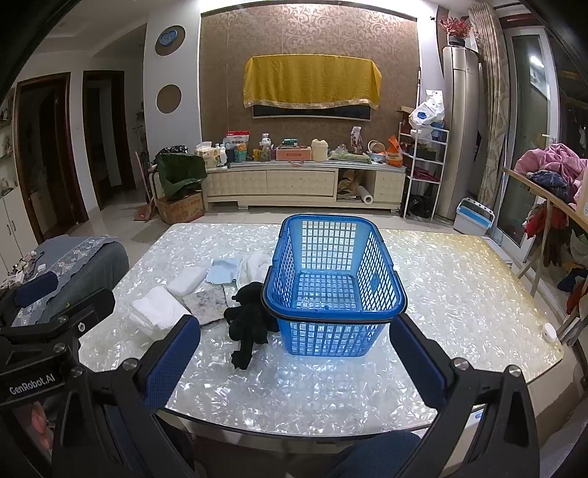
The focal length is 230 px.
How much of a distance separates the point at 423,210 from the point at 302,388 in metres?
1.955

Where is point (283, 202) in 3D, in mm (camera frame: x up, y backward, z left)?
(397, -1834, 101)

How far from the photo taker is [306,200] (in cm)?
181.7

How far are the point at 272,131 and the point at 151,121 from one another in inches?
52.23

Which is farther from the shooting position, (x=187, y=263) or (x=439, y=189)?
(x=439, y=189)

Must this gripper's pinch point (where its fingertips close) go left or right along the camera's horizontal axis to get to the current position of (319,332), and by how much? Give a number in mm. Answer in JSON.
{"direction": "right", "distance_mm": 29}

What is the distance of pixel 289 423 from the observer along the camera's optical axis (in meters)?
0.237

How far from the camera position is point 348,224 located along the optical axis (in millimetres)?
445

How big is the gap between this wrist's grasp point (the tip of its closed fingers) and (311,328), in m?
0.151

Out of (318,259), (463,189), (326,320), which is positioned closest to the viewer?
(326,320)

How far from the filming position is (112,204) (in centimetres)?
232.7

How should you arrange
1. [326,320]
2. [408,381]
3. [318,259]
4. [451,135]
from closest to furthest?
[326,320]
[408,381]
[318,259]
[451,135]

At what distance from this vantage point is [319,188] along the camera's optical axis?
1.764 meters

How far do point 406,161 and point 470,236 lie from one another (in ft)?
4.024

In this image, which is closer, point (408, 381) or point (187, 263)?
point (408, 381)

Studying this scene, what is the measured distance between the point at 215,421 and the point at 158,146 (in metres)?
2.479

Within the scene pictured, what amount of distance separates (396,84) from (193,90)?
188.6cm

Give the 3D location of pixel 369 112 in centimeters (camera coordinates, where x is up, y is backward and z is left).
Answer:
(120.1, -163.1, -64.4)

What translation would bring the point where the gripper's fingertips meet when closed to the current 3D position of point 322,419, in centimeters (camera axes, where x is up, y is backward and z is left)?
(-19.2, -11.1, -3.5)

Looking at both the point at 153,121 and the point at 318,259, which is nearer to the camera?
the point at 318,259

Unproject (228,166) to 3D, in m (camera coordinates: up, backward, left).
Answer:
(0.667, -1.662, 0.535)

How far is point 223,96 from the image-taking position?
64.81 inches

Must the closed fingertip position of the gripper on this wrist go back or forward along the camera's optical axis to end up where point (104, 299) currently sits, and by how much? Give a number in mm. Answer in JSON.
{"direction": "back", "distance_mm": 29}

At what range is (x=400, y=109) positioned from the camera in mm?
1600

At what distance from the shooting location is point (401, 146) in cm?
170.7

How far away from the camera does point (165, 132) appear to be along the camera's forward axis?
5.871 ft

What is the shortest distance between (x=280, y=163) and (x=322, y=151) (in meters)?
0.330
